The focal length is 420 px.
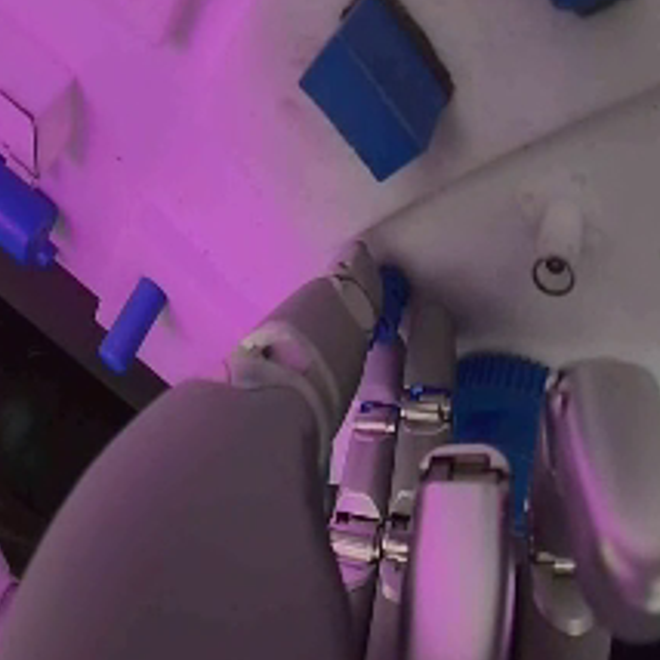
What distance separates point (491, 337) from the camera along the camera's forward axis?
13.0 cm

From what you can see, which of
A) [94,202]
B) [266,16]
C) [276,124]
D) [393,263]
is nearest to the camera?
[266,16]

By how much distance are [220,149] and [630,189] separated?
10.7cm

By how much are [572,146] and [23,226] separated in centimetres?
23.1

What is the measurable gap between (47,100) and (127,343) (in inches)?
3.47

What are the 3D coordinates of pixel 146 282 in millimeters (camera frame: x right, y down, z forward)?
(-84, -20, 182)

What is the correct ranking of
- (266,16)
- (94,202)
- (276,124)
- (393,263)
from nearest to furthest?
(266,16)
(276,124)
(393,263)
(94,202)

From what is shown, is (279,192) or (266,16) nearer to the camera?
(266,16)

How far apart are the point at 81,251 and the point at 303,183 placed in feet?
0.599

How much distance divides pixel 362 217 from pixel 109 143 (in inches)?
4.07

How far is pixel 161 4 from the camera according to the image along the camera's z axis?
0.087m

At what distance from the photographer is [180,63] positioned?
0.107 meters

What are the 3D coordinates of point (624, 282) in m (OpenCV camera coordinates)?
(0.072, -0.013, 0.091)

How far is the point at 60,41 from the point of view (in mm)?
113

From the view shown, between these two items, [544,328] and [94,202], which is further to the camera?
[94,202]

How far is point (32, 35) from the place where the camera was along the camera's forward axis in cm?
11.2

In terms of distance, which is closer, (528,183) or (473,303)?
(528,183)

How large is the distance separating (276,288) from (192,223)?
0.039m

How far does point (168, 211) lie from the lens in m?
0.162

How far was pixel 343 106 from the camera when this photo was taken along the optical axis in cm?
7.0

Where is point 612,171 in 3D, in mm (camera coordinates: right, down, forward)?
(59, -29, 77)

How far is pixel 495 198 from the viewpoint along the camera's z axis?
0.097 m

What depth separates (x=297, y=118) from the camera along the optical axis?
3.88 inches
